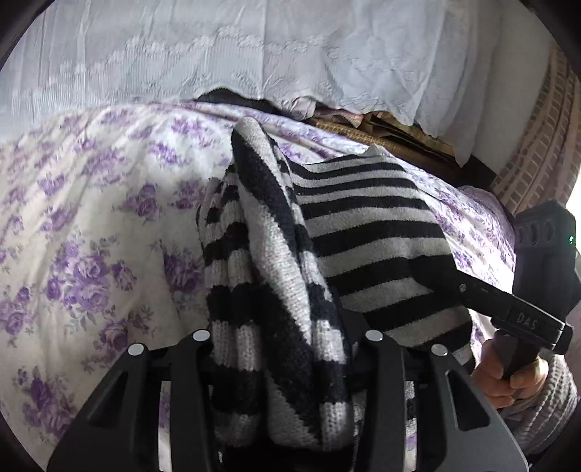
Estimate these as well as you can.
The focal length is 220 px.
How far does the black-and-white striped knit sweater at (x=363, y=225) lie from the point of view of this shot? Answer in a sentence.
The black-and-white striped knit sweater at (x=363, y=225) is at a depth of 14.2 centimetres.
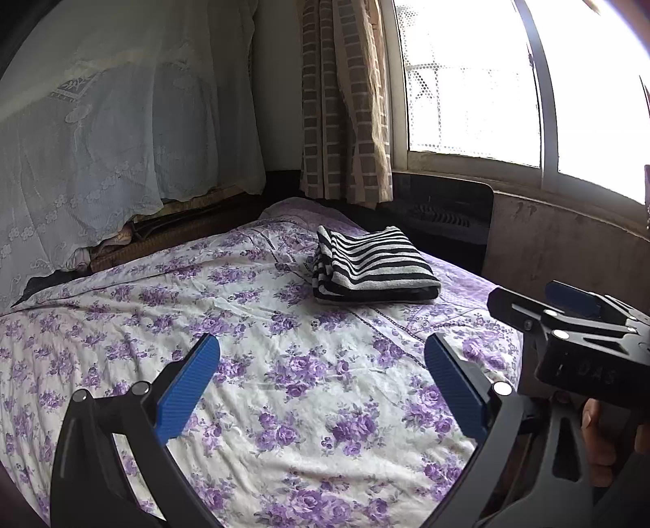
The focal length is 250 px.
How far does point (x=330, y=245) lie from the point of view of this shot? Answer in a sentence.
Point (x=330, y=245) is at a depth of 43.5 centimetres.
